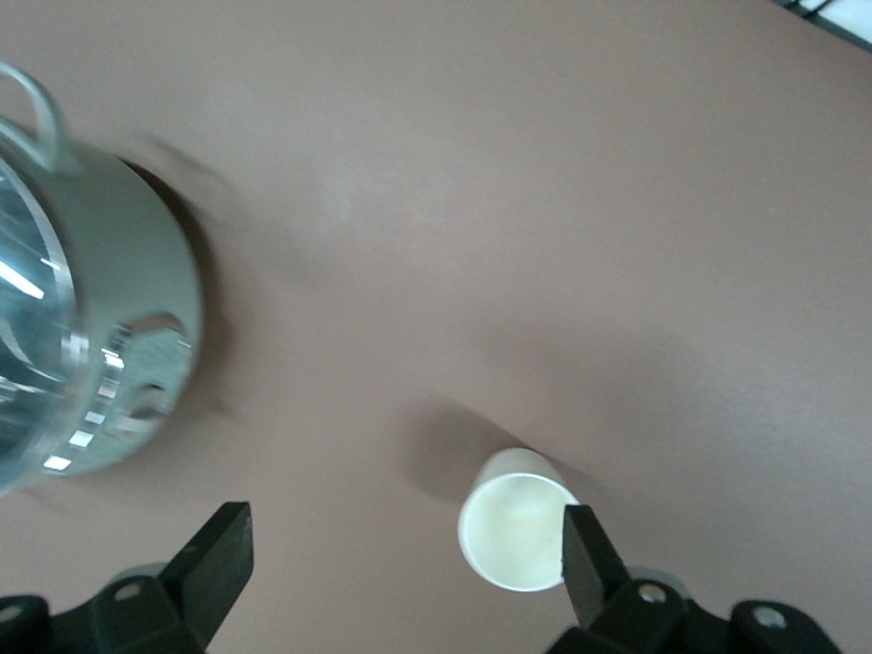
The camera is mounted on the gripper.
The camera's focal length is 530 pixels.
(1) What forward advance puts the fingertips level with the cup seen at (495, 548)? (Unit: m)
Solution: 0.177 m
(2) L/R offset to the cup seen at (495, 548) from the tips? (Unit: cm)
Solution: right: 4.6 cm
